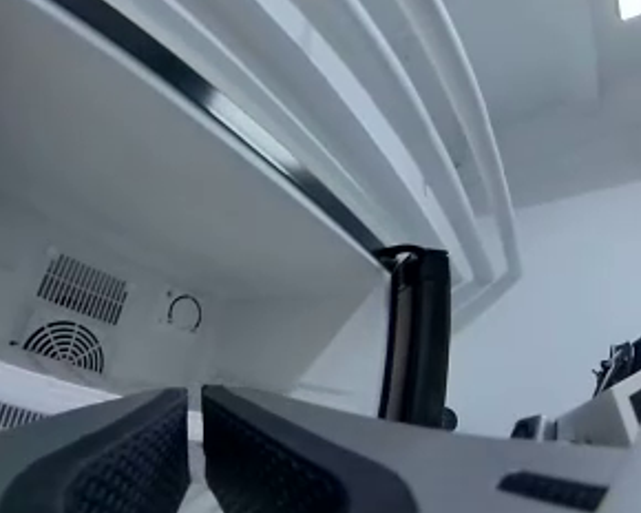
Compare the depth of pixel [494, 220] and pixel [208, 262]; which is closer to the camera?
Pixel [208, 262], it seems.
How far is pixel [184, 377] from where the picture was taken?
I'd estimate 13.7 in.
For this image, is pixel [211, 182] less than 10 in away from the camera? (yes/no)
yes
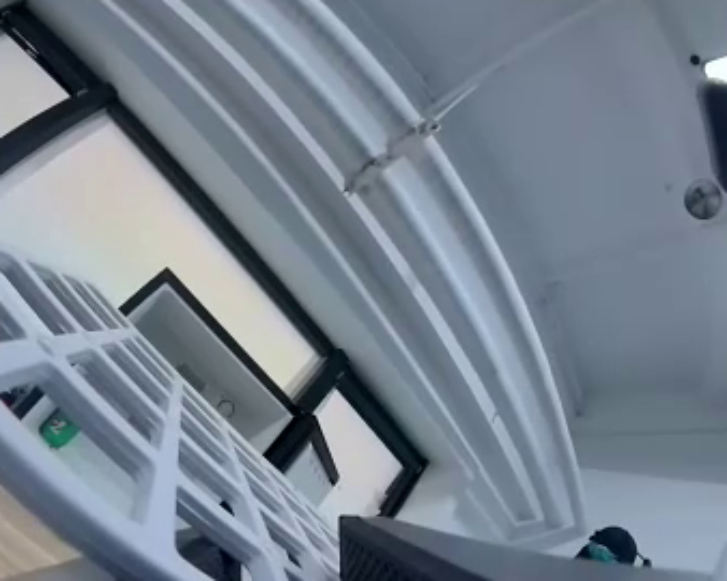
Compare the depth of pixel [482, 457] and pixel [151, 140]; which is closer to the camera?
Pixel [151, 140], it seems.
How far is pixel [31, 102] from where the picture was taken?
I'd estimate 34.4 in.
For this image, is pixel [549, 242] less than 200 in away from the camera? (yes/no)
yes
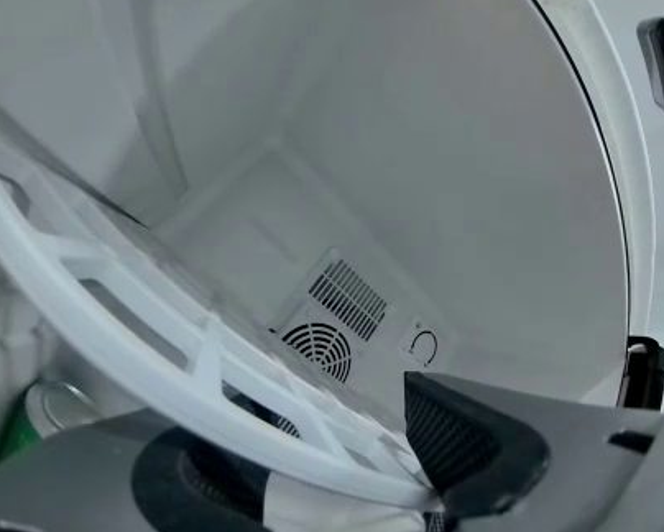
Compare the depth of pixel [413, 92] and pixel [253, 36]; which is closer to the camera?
Pixel [253, 36], it seems.
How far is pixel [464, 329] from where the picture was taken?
I'd estimate 10.8 in.
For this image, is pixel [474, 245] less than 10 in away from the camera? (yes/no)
yes
